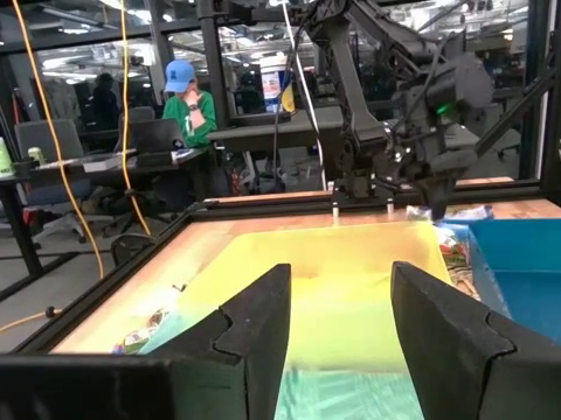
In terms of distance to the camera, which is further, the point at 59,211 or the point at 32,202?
the point at 59,211

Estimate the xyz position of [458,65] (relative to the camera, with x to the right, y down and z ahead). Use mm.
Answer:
(240, -194, 491)

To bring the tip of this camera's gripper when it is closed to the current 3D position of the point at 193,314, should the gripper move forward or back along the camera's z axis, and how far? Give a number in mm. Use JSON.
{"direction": "forward", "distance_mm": 241}

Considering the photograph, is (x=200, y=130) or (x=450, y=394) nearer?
(x=450, y=394)

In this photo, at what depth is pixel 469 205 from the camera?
2.348 ft

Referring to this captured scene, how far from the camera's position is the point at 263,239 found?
504 mm

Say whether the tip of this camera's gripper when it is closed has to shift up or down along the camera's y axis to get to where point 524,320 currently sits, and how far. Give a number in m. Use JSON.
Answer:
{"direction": "down", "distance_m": 0.090}

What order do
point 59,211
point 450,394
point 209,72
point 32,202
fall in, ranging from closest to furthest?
point 450,394 < point 209,72 < point 32,202 < point 59,211

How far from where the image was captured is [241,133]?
1114 mm

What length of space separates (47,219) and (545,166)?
12.180ft

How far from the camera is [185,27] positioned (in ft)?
9.839

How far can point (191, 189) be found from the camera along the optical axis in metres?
2.208

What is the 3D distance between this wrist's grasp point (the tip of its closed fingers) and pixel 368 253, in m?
0.386

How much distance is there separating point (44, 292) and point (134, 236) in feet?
6.968

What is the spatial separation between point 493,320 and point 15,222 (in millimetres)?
3078

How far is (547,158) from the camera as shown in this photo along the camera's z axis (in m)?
0.674

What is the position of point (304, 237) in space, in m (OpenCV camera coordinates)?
(0.032, 0.036, 0.493)

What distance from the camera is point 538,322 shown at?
350mm

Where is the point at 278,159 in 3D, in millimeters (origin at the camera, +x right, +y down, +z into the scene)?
(-3, -147, 1106)

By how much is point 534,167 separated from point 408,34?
1.407ft

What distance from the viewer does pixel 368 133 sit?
65.2 centimetres

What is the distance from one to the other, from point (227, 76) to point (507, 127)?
2.774ft

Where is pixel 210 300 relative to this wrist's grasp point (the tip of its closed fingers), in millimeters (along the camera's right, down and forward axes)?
(-89, 73, 287)

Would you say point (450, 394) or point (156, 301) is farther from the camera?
point (156, 301)

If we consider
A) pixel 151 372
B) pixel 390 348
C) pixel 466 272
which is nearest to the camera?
pixel 151 372

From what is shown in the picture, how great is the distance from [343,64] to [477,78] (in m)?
0.255

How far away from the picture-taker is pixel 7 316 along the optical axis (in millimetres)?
2160
